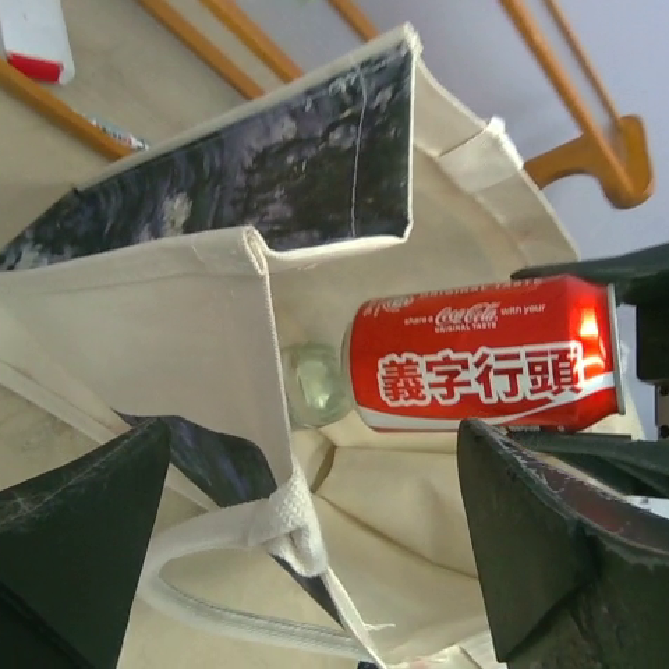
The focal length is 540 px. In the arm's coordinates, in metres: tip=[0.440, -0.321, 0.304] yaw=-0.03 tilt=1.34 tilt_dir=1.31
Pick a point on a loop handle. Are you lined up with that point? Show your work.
Loop handle: pixel (287, 523)
Going straight down, the gripper lands at: (8, 509)
Gap right in the image ≈ 0.014 m
Gap up in the image ≈ -0.022 m
Image right, in the arm's axes = (cos(yaw), sin(yaw)) = (cos(-0.03), sin(-0.03)) = (1.000, -0.030)
Image up, in the arm's axes = (-sin(yaw), cos(yaw)) = (0.030, 1.000)
Move = gap right · image right + gap up · image up = 0.014 · (1.000, -0.030) + (-0.022) · (0.030, 1.000) = (0.013, -0.022) m
New position = tip + move = (0.440, -0.321) + (0.013, -0.022) = (0.453, -0.343) m
Distance to move = √(0.013² + (-0.022)²) = 0.026 m
Lined up (within 0.02 m)? 0.026 ≥ 0.02, so no
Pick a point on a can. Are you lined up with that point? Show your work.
Can: pixel (482, 368)
Going straight down, the gripper lands at: (8, 509)
Gap right in the image ≈ 0.083 m
Gap up in the image ≈ 0.039 m
Image right, in the arm's axes = (cos(yaw), sin(yaw)) = (cos(-0.03), sin(-0.03)) = (1.000, -0.030)
Image up, in the arm's axes = (-sin(yaw), cos(yaw)) = (0.030, 1.000)
Move = gap right · image right + gap up · image up = 0.083 · (1.000, -0.030) + 0.039 · (0.030, 1.000) = (0.084, 0.037) m
New position = tip + move = (0.440, -0.321) + (0.084, 0.037) = (0.524, -0.284) m
Distance to move = √(0.084² + 0.037²) = 0.092 m
Lined up (within 0.02 m)? 0.092 ≥ 0.02, so no
